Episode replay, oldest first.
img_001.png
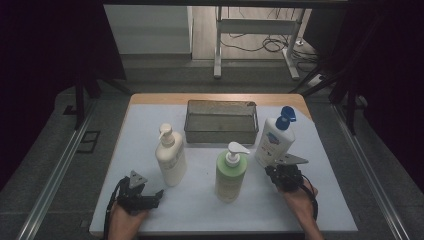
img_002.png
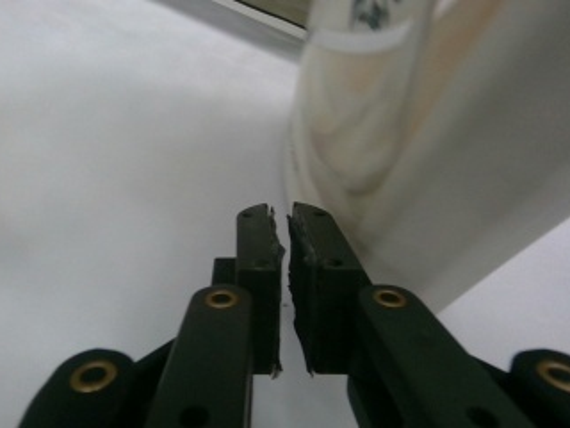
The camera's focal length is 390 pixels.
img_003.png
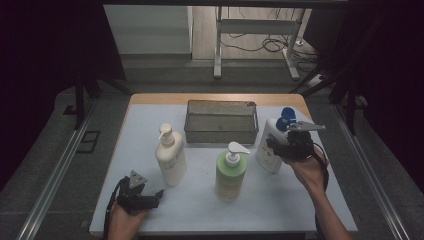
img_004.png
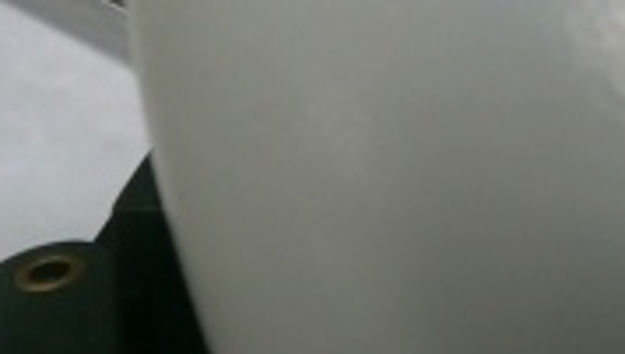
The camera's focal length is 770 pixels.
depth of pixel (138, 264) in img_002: 129 millimeters
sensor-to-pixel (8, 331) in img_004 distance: 67 millimeters
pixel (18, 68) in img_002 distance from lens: 165 millimeters
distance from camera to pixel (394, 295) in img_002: 72 millimeters
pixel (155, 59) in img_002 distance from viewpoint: 176 millimeters
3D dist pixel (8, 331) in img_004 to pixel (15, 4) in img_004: 267 millimeters
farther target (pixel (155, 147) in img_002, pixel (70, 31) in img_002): pixel (70, 31) in img_002
